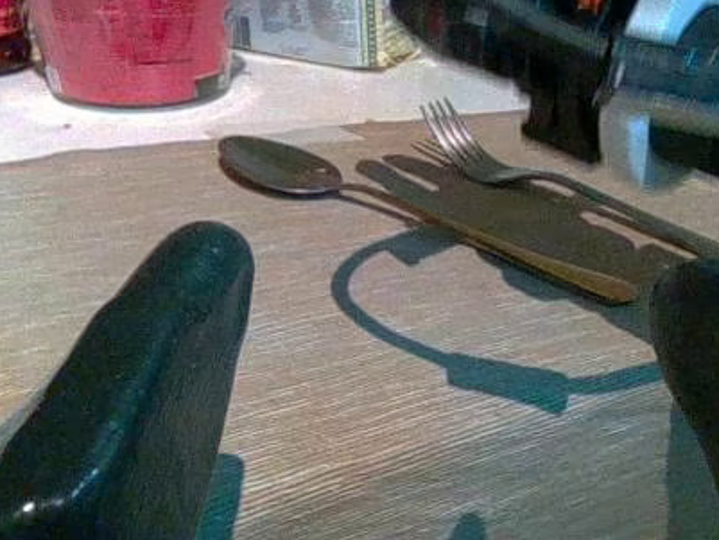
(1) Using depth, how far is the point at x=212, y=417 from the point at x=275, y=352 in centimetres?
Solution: ~13.0 cm
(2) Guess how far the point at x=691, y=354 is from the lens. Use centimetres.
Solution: Approximately 9.2 cm.
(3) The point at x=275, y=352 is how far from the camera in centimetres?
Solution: I'd say 21.8 cm.
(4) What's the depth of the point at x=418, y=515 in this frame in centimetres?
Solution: The point at x=418, y=515 sits about 19.7 cm away.
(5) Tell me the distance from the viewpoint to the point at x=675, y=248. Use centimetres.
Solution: I'd estimate 28.5 cm.
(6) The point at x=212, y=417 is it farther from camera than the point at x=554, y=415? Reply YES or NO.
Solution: NO
